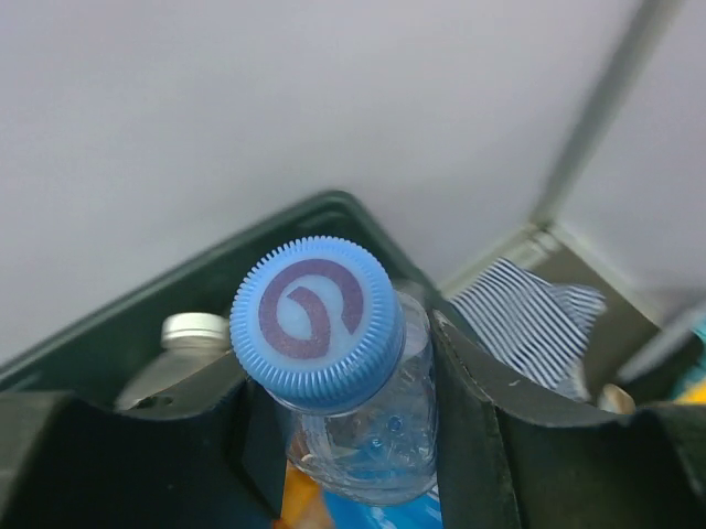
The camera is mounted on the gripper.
- Distance from the blue cap @ (317, 320) to the striped cloth @ (533, 322)?
- roughly 612mm
- Between the white cap @ (188, 330) and the blue cap @ (317, 320), which is nearer the lens?
- the blue cap
- Across, is the blue cap @ (317, 320) bigger than 70mm? Answer yes or no.
- no
